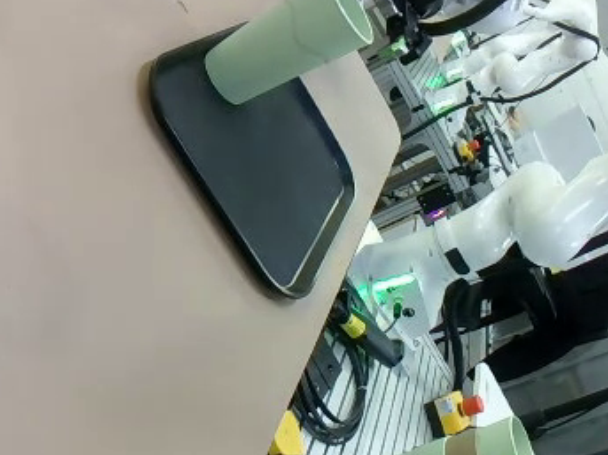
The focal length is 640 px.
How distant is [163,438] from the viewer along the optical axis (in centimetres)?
39.4

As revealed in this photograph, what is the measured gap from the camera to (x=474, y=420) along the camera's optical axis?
1159mm

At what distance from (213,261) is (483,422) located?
844 millimetres

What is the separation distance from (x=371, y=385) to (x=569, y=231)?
403mm

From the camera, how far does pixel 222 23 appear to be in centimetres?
72.5

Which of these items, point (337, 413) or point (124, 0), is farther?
point (337, 413)

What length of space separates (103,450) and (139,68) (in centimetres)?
33.4

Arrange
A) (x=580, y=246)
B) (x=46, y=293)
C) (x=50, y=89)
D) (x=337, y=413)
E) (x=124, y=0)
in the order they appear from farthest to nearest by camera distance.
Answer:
(x=580, y=246) → (x=337, y=413) → (x=124, y=0) → (x=50, y=89) → (x=46, y=293)

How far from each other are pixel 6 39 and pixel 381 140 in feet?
2.50

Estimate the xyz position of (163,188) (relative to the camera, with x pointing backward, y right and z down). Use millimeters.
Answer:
(-505, -112, -32)

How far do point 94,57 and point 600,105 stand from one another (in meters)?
4.66

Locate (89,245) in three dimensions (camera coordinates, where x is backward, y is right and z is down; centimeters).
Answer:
(-41.0, -14.2, 1.1)

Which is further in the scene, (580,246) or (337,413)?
(580,246)

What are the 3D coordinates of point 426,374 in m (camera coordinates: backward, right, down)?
(-1.228, 0.241, 0.289)

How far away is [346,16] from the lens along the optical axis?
555 millimetres

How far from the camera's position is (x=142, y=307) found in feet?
1.41

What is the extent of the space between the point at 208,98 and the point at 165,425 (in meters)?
0.34

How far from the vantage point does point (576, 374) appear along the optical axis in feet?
13.06

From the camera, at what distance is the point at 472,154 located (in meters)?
2.54

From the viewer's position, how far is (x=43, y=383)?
0.33 metres

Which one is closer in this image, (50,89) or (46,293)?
(46,293)

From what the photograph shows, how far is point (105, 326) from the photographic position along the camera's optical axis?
1.289 ft

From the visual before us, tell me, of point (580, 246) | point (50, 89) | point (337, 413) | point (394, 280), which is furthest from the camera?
point (394, 280)
